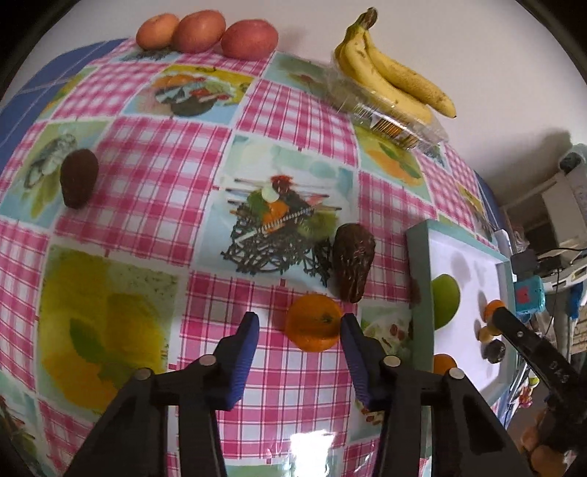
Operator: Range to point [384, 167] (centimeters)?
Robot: Its depth is about 22.4 cm.
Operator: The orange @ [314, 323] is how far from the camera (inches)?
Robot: Maybe 4.8 in.
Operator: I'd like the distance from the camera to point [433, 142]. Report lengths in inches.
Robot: Looks like 9.3 in.
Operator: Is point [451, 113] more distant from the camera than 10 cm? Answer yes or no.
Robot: Yes.
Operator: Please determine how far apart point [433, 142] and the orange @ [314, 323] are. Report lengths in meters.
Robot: It comes to 0.286 m.
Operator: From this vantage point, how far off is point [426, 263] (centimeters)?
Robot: 17.1 cm, roughly.
